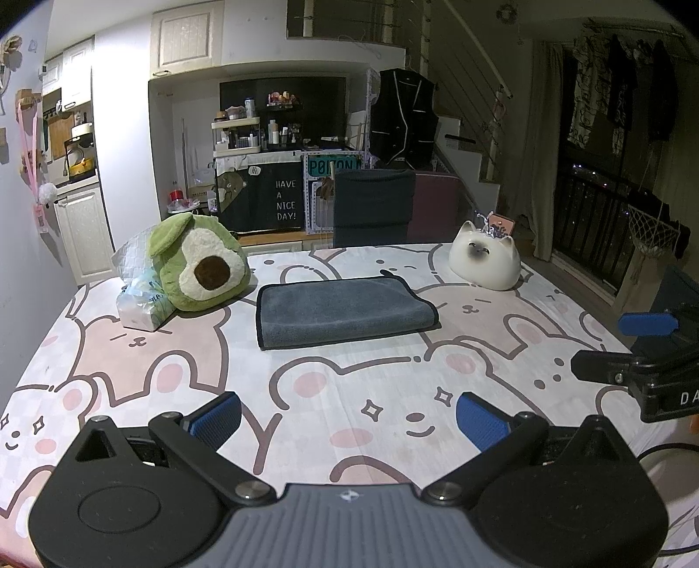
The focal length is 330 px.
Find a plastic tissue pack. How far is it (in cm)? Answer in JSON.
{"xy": [144, 306], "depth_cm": 48.1}
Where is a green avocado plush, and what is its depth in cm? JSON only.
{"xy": [200, 263], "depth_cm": 53.2}
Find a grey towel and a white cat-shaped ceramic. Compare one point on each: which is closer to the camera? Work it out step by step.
Grey towel: at (302, 314), depth ≈ 54.3 cm
White cat-shaped ceramic: at (486, 261), depth ≈ 64.1 cm
Comparison: 54.3 < 64.1
Closer to the camera: grey towel
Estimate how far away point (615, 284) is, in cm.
206.0
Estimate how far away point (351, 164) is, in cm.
204.0
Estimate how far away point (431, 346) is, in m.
0.50
